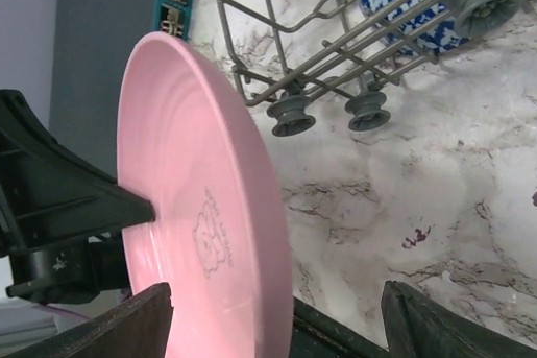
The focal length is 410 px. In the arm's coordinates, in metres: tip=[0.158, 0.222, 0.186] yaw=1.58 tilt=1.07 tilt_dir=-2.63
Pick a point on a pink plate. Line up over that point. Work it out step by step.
Pink plate: at (193, 157)
Where the gripper would land: (455, 266)
Offset right in the picture: about -0.078 m
Offset up in the picture: about 0.063 m
Picture right, in the arm's axes = (cos(yaw), sin(yaw)) = (cos(1.58), sin(1.58)) = (-0.009, 1.000)
Picture up, in the arm's axes = (-sin(yaw), cos(yaw)) = (-1.000, -0.009)
Move = offset right * picture right + offset up * picture up = -0.078 * (-0.009, 1.000) + 0.063 * (-1.000, -0.009) = (-0.062, -0.079) m
Target = tip + move = (0.158, 0.222) + (-0.062, -0.079) = (0.096, 0.143) m
Distance to move = sqrt((-0.062)^2 + (-0.079)^2) = 0.100 m
Lined up before moving (within 0.02 m)? 0.100 >= 0.02, so no
